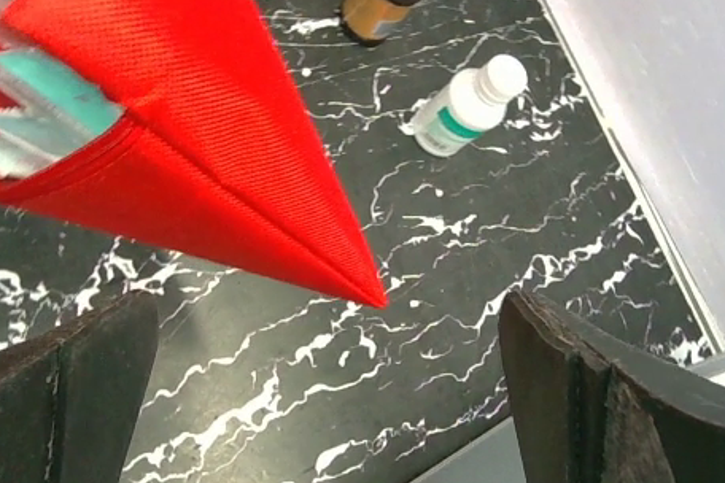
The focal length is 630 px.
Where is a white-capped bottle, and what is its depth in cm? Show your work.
Location: (468, 108)
Edge pixels: (450, 84), (492, 127)
Apparent size = √((492 − 450)² + (127 − 84)²) = 60 px
True size ≈ 4.2 cm
Depth = focal length × true size / apparent size = 630 × 4.2 / 60 = 44.1 cm
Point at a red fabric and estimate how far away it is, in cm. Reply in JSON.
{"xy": [213, 169], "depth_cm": 14.6}
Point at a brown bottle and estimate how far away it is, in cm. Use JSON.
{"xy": [377, 5], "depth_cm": 44.4}
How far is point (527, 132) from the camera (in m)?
0.54
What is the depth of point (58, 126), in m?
0.20
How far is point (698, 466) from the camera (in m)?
0.07
